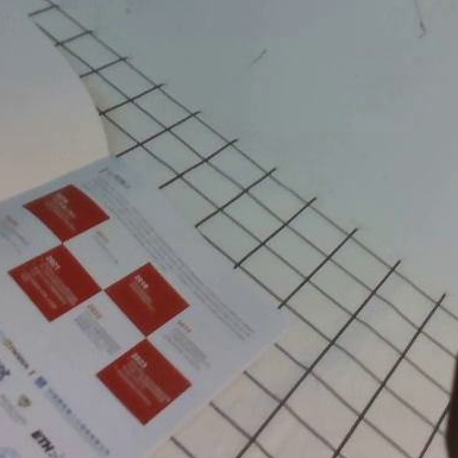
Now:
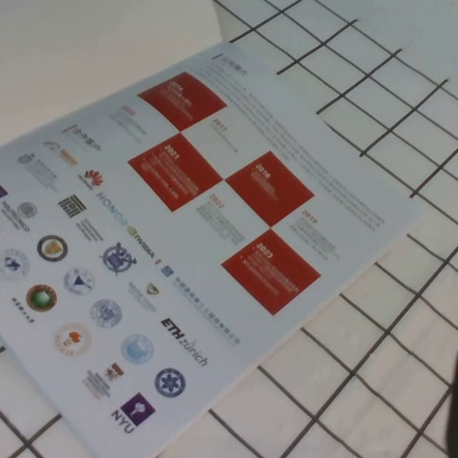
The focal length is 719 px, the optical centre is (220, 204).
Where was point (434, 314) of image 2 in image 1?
[297, 422]
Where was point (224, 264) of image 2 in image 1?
[98, 374]
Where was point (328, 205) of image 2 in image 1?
[202, 315]
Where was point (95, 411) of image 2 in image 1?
out of view
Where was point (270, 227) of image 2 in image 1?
[146, 337]
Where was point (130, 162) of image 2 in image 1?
[10, 272]
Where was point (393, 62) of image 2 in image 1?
[267, 180]
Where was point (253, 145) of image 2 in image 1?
[134, 257]
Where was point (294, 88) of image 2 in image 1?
[175, 202]
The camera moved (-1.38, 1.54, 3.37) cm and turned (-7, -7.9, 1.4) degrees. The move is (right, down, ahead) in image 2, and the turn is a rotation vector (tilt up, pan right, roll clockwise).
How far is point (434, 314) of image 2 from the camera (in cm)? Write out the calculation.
Match in image 1: (297, 422)
Lens distortion: small
Corrected for the turn = (297, 422) rotated by (7, 7.9, -1.4) degrees = (400, 330)
Parallax in x = 400 − 434 = -34 px
Pixels from centre = 400 − 220 = 180 px
Depth = (focal length × move right − pixels from centre × move ahead) ÷ parallax = (719 × (-1.38) − 180 × 3.37) ÷ (-34) = (-992.22 − 606.6) ÷ (-34) = -1598.82 ÷ (-34) = 47.0 cm
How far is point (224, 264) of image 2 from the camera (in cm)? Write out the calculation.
Match in image 1: (98, 374)
Lens distortion: small
Corrected for the turn = (98, 374) rotated by (7, 7.9, -1.4) degrees = (203, 283)
Parallax in x = 203 − 224 = -21 px
Pixels from centre = 203 − 220 = -17 px
Depth = (focal length × move right − pixels from centre × move ahead) ÷ parallax = (719 × (-1.38) − (-17) × 3.37) ÷ (-21) = (-992.22 − (-57.29)) ÷ (-21) = -934.93 ÷ (-21) = 44.5 cm
